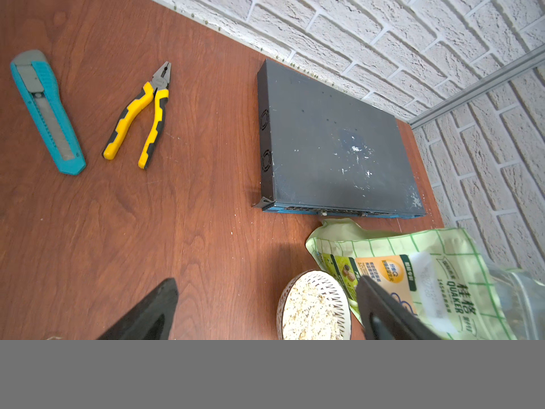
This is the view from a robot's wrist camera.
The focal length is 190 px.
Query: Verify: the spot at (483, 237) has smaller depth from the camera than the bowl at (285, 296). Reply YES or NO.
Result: NO.
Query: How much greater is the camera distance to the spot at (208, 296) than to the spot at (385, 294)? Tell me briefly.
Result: Around 17.1 centimeters, I think.
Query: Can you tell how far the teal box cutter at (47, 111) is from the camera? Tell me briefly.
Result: Close to 22.7 centimeters.
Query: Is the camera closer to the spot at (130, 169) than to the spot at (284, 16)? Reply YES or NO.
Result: YES.
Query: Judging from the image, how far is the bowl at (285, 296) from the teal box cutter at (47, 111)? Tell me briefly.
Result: roughly 35.6 centimeters
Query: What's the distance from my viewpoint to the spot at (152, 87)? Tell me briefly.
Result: Somewhere near 28.7 centimeters.
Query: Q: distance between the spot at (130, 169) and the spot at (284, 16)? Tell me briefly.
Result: roughly 42.7 centimeters
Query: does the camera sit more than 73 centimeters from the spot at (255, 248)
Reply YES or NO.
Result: NO.
